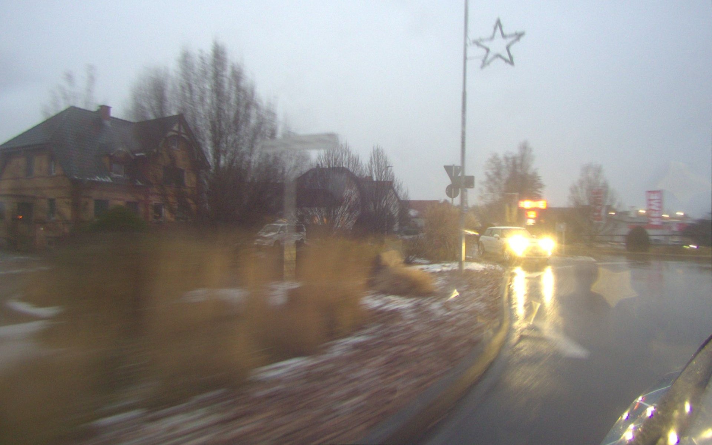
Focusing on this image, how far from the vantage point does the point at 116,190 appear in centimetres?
972

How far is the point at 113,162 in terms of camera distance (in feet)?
32.0

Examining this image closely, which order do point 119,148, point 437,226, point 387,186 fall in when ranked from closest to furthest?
point 119,148
point 437,226
point 387,186

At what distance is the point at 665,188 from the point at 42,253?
54421 millimetres

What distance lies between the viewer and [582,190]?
27353 millimetres

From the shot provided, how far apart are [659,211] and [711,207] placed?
5908mm

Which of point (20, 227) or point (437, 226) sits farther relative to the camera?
point (437, 226)

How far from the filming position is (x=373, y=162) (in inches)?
1058

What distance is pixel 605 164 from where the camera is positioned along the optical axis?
25.6m

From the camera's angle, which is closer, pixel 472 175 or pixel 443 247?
pixel 472 175

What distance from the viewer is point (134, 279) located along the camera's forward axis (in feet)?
14.4

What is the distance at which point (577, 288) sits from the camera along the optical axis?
8357 millimetres

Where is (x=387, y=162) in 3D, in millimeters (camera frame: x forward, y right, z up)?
(26315, 2592, 3818)

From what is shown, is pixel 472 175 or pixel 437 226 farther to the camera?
pixel 437 226

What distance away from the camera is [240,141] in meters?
9.87

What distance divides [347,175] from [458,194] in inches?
506

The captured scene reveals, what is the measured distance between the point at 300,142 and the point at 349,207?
16107 mm

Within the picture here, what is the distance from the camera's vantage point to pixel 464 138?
936 cm

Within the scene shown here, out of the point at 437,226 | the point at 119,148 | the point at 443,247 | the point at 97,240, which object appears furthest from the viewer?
the point at 437,226

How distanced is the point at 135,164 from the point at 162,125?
51.9 inches

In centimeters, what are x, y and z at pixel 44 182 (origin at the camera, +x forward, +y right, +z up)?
(997, -830, 94)

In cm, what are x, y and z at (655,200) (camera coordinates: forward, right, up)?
(4202, 3475, 201)

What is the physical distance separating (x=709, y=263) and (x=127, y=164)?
90.7 ft
